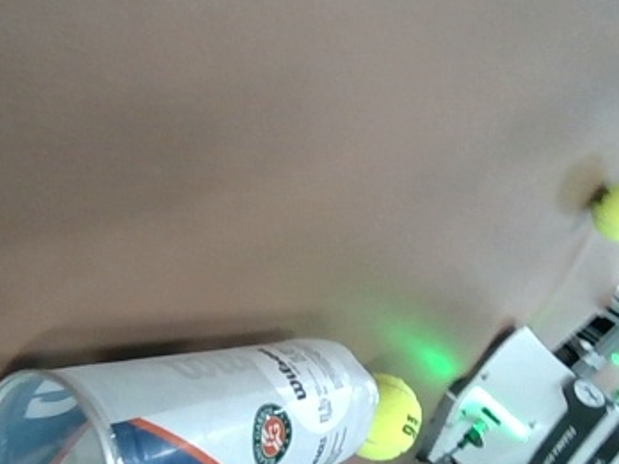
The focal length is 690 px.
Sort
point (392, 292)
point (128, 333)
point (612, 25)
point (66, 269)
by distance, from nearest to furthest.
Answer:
point (66, 269) < point (128, 333) < point (392, 292) < point (612, 25)

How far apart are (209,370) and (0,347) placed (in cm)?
8.6

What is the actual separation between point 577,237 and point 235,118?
70.1 centimetres

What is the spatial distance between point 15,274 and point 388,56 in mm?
193

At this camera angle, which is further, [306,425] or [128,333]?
[306,425]

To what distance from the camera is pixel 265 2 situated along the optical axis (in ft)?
0.82

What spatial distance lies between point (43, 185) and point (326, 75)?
0.13m

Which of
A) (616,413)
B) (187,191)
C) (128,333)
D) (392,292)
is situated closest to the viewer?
(187,191)

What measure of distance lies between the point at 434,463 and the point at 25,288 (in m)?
0.77

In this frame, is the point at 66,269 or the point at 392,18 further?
the point at 392,18

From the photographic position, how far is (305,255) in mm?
372

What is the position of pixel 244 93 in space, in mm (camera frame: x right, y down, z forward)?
(-25, -52, 266)

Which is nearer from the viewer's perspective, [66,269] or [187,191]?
[66,269]

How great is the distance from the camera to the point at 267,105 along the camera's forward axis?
281mm

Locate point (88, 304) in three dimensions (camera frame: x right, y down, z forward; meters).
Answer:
(-0.086, 0.028, 0.263)

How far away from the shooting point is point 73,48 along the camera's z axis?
20.0 cm

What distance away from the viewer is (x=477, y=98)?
425 mm

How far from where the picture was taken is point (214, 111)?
25.9 centimetres

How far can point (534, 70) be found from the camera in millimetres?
467

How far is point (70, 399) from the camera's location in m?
0.25

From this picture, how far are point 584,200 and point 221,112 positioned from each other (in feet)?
2.03

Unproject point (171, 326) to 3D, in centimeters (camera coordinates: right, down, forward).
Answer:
(-6.4, 4.4, 31.3)

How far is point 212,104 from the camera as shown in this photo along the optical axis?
0.26 metres
